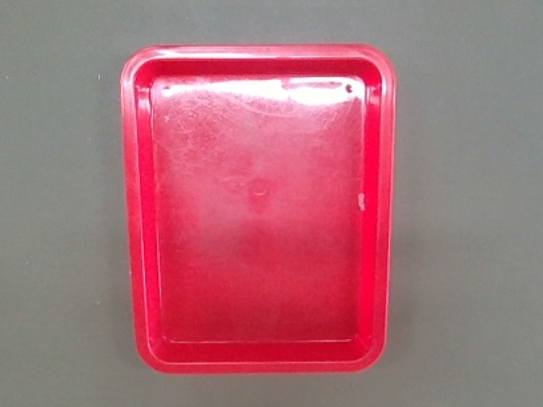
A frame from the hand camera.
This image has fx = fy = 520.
the tray at (257, 208), width 266 mm
how far away is the tray at (257, 208) from the camera in this shot 544 mm
